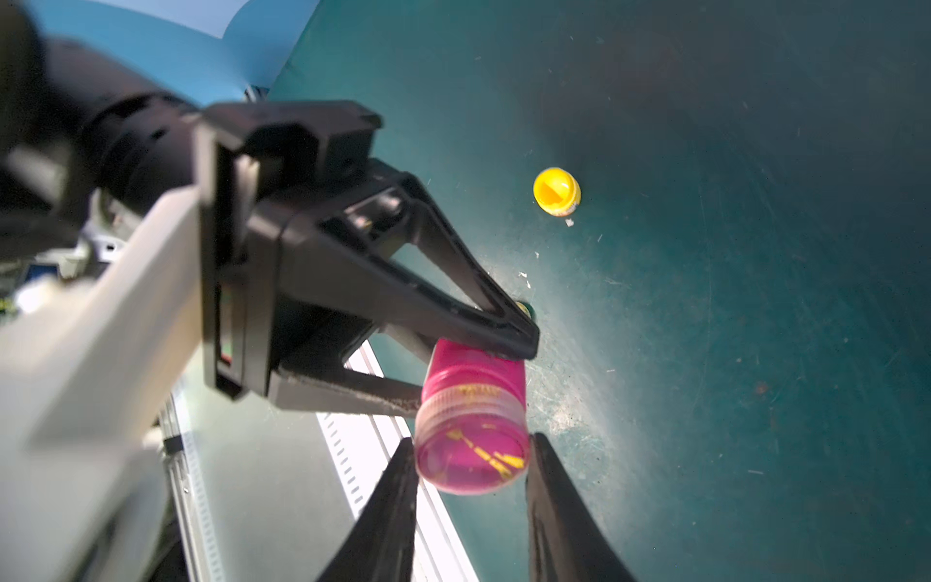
Query: How far should the jaws open to grab the yellow container?
A) 3.9 cm
B) 1.9 cm
C) 0.9 cm
Result: A
Query: How far does the yellow container lie from the point of view of this shot?
A) 26.2 cm
B) 120.9 cm
C) 259.8 cm
D) 56.2 cm
Result: A
